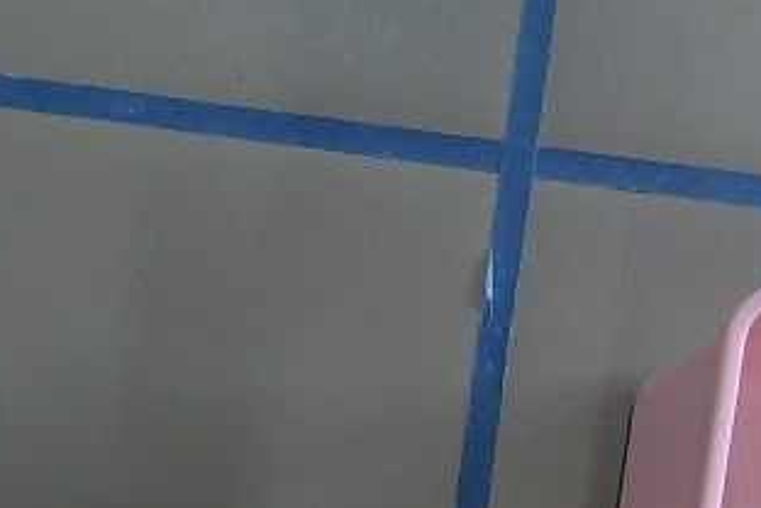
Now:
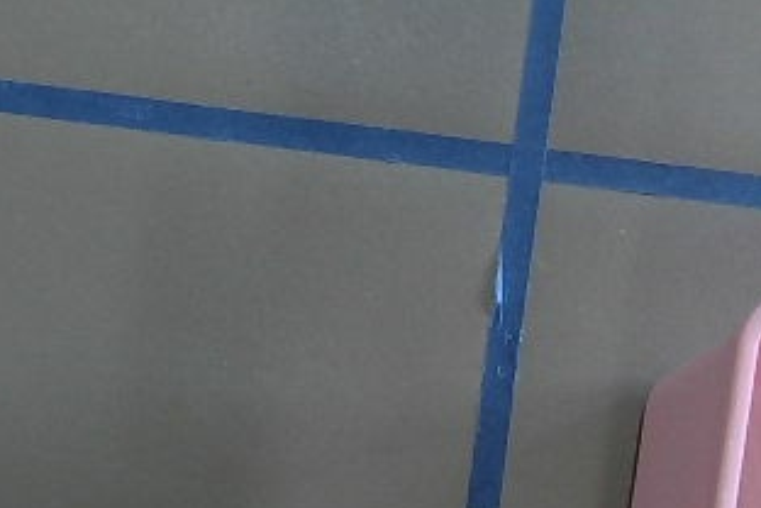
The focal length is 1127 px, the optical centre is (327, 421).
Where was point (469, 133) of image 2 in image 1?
[460, 129]
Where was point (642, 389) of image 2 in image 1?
[631, 385]
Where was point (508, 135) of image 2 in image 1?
[499, 132]
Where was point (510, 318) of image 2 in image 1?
[500, 314]
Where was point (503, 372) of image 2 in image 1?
[493, 368]
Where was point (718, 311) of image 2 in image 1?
[707, 308]
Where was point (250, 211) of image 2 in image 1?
[241, 206]
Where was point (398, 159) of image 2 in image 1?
[390, 155]
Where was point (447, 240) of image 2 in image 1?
[438, 236]
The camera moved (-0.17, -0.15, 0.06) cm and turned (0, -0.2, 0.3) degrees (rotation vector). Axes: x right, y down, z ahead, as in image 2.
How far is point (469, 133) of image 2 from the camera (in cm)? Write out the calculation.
In image 1: (460, 129)
Lens distortion: small
With the camera's turn undone = (460, 129) rotated by (0, 0.2, -0.3) degrees = (462, 128)
Disparity in x = 462 - 469 = -7 px, too small to triangulate
Estimated depth ~ 35.0 cm
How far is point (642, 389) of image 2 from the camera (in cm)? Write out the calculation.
In image 1: (631, 385)
Lens distortion: small
With the camera's turn undone = (631, 385) rotated by (0, 0.2, -0.3) degrees = (635, 383)
Disparity in x = 635 - 642 = -7 px, too small to triangulate
Estimated depth ~ 34.7 cm
